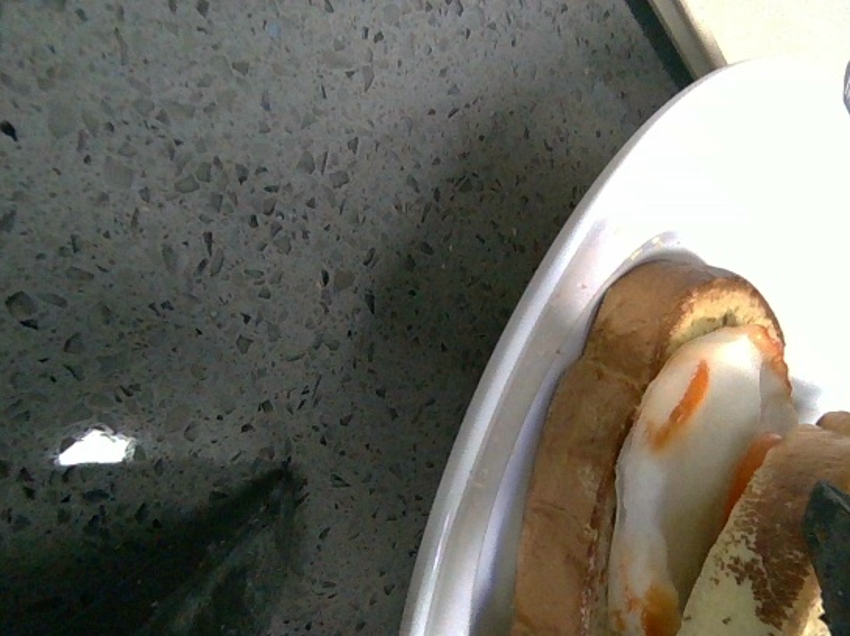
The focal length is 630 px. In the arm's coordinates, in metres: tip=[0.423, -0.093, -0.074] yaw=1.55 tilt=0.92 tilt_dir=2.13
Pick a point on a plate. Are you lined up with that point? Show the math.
Plate: pixel (743, 180)
Going straight down, the gripper lands at: (432, 469)
Offset right in the picture ≈ 0.061 m
Offset up in the picture ≈ 0.061 m
Picture right, in the arm's axes = (cos(yaw), sin(yaw)) = (cos(1.55), sin(1.55)) = (0.021, 1.000)
Picture up, in the arm's axes = (-sin(yaw), cos(yaw)) = (-1.000, 0.021)
Move = offset right × picture right + offset up × picture up = 0.061 × (0.021, 1.000) + 0.061 × (-1.000, 0.021) = (-0.060, 0.062) m
Target = tip + move = (0.423, -0.093) + (-0.060, 0.062) = (0.363, -0.031) m
Distance to move = √((-0.060)² + 0.062²) = 0.086 m
Lined up (within 0.02 m)? 0.086 ≥ 0.02, so no
